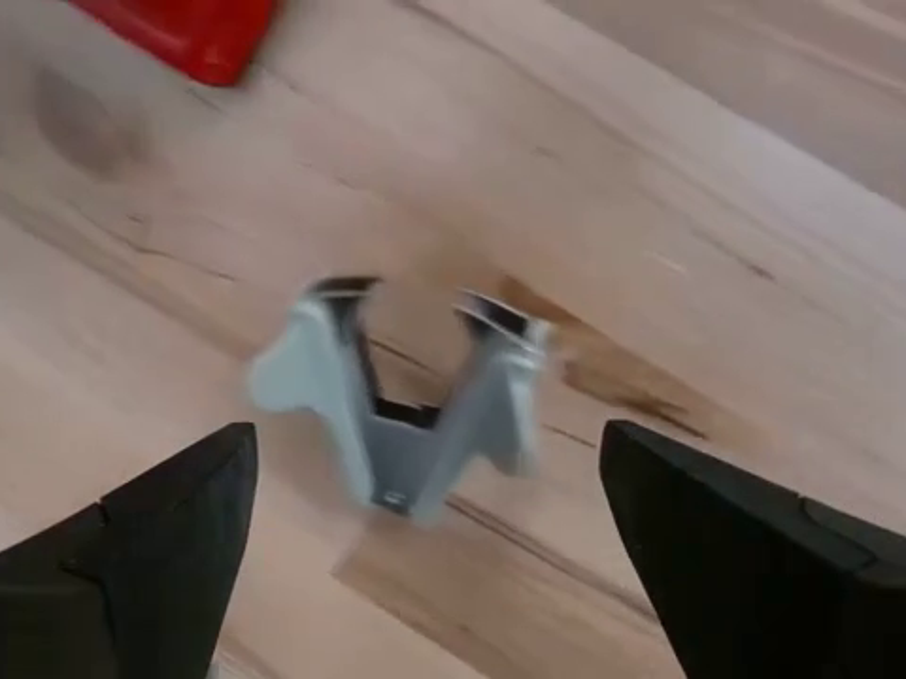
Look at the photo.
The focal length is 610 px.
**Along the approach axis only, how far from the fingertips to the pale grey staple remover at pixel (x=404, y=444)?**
Roughly 0.9 centimeters.

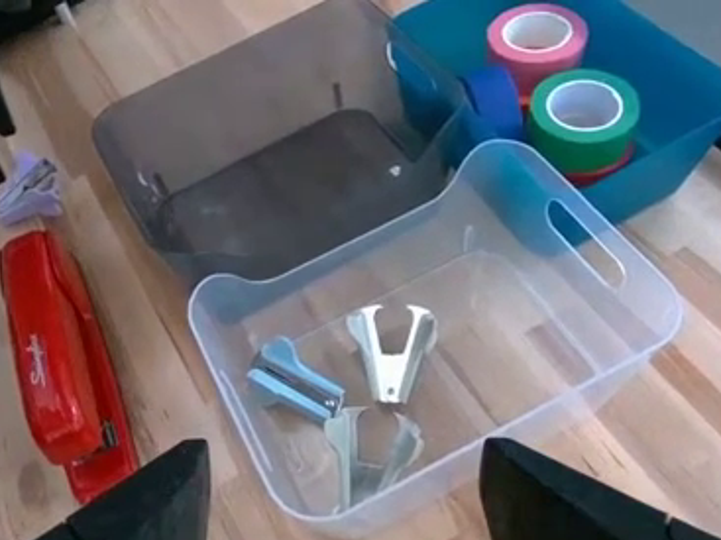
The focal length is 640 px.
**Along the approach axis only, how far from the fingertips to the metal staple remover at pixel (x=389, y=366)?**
Roughly 22.7 centimeters.

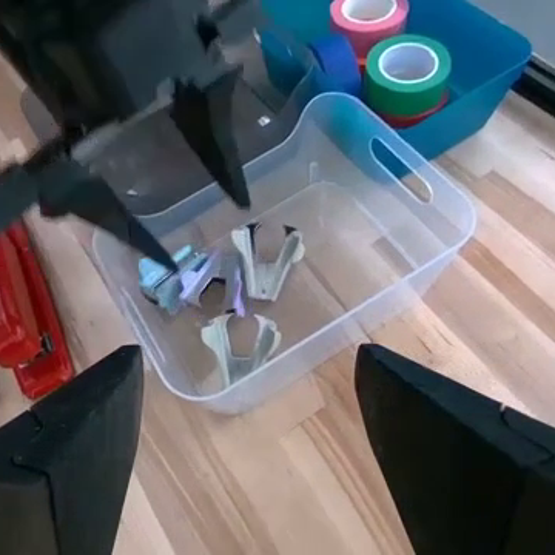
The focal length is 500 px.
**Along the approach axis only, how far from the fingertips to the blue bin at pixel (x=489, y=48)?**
Roughly 30.2 centimeters.

